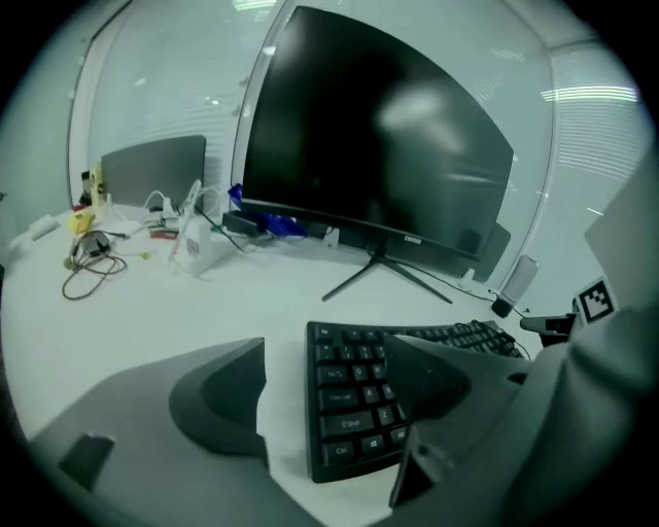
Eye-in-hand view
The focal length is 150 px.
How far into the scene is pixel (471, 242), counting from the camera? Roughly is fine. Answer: In this image, the depth of pixel (471, 242) is roughly 0.32 m.
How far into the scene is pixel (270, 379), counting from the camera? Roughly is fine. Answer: In this image, the depth of pixel (270, 379) is roughly 0.12 m.
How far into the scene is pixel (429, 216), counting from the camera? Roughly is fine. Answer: In this image, the depth of pixel (429, 216) is roughly 0.26 m.
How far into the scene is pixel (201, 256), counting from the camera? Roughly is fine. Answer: In this image, the depth of pixel (201, 256) is roughly 0.20 m.
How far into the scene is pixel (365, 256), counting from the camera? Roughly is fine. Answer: In this image, the depth of pixel (365, 256) is roughly 0.42 m.
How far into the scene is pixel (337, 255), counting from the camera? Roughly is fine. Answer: In this image, the depth of pixel (337, 255) is roughly 0.39 m.
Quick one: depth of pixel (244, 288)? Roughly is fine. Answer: The depth of pixel (244, 288) is 0.22 m.
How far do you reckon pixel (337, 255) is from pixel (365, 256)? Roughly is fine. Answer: A string stretched from pixel (337, 255) to pixel (365, 256) would measure 0.09 m.
